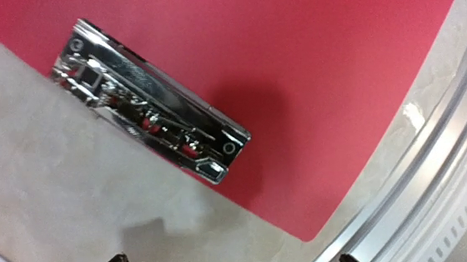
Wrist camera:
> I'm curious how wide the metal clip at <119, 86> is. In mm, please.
about 32 millimeters
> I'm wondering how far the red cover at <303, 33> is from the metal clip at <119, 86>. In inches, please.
about 3.6 inches
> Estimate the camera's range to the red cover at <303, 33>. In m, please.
about 0.136 meters
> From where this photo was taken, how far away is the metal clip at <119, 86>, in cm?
about 11.9 centimeters
